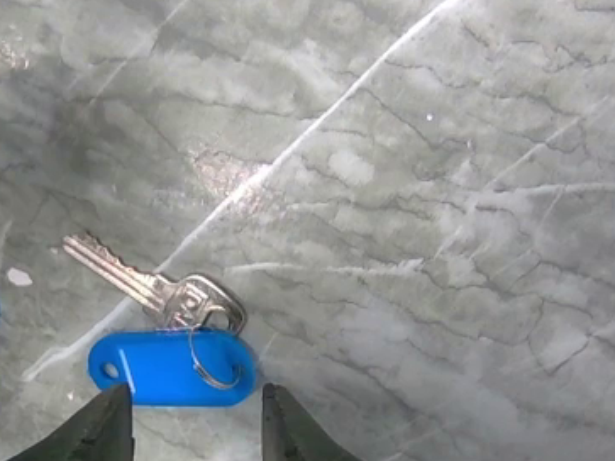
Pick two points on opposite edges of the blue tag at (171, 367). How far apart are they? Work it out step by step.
Real size ≈ 2.0 cm
Opposite edges: (171, 331), (171, 405)
Apparent size = 405 - 331 = 74 px
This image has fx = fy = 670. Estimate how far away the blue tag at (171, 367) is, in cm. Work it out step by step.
Distance from the camera = focal length * real size / apparent size = 670 * 2.0 / 74 = 18.1 cm
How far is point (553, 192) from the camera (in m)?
0.136
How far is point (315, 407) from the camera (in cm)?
17.2
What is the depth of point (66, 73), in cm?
16.3
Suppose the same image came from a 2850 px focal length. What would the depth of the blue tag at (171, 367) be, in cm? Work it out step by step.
Distance from the camera = focal length * real size / apparent size = 2850 * 2.0 / 74 = 77.0 cm
